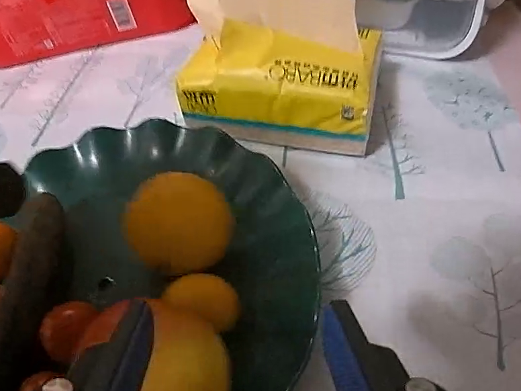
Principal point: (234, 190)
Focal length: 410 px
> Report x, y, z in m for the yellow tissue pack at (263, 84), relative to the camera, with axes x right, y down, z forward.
(0.017, -0.075, 0.253)
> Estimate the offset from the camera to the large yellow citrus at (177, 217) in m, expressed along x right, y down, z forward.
(-0.029, 0.007, 0.199)
